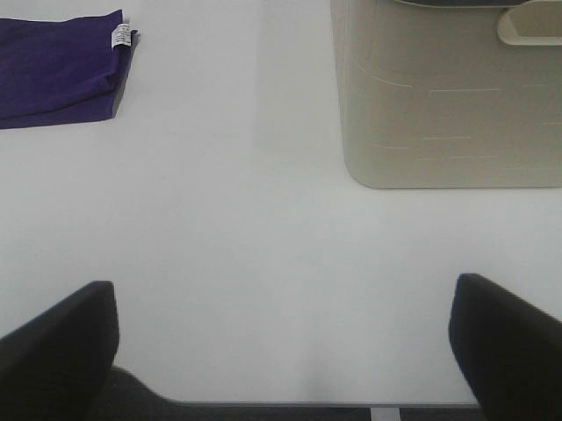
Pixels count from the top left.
* **the point at (256, 74) depth:** 50.2 cm.
* **closer one (the point at (346, 54), the point at (325, 42)):** The point at (346, 54).
* **the point at (264, 275) depth from viewpoint:** 36.0 cm.
* **the point at (48, 255) to the point at (405, 150) dist:** 30.7 cm.
* **depth of the point at (48, 255):** 37.1 cm.
